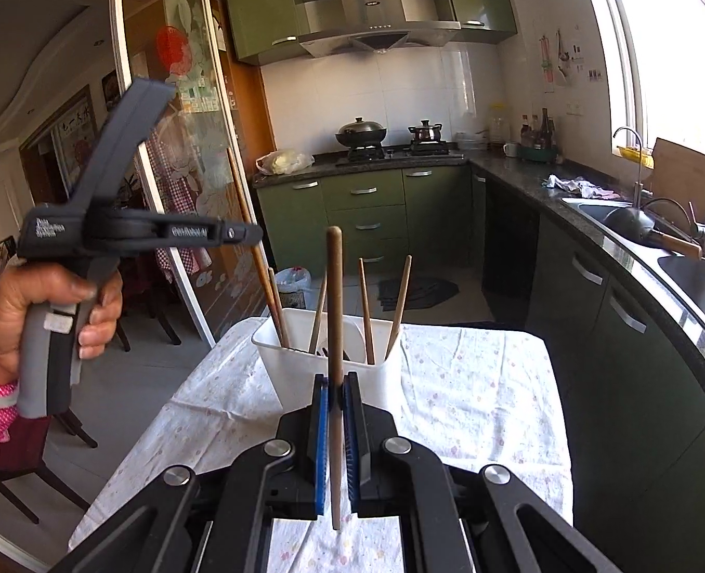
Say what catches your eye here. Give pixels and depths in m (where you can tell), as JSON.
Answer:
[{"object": "glass sliding door", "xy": [166, 183]}, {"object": "white flowered cloth", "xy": [478, 396], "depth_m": 0.392}, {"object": "holder", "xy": [327, 370]}]

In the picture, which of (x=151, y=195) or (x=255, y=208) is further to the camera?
(x=255, y=208)

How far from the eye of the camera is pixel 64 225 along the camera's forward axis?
0.105m

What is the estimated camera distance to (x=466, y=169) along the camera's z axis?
1663 millimetres

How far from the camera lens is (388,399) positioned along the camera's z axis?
28.8 centimetres

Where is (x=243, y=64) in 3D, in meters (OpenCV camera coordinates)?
(-0.702, -1.527, 1.704)

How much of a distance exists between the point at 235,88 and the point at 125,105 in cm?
198.9

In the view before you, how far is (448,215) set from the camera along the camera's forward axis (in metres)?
1.823

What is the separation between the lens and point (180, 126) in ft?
3.710

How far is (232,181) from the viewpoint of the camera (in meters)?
1.618

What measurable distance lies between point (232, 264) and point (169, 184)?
23.09 inches

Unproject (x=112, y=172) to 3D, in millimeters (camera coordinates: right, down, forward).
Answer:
(-124, -63, 125)

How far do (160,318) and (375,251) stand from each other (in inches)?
56.17

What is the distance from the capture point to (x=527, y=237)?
1.014m

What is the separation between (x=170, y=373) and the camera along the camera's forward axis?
1.571 meters

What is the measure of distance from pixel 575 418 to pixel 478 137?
194.3 cm

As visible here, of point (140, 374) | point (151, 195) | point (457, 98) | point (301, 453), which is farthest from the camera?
point (457, 98)

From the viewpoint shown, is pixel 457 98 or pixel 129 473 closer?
pixel 129 473
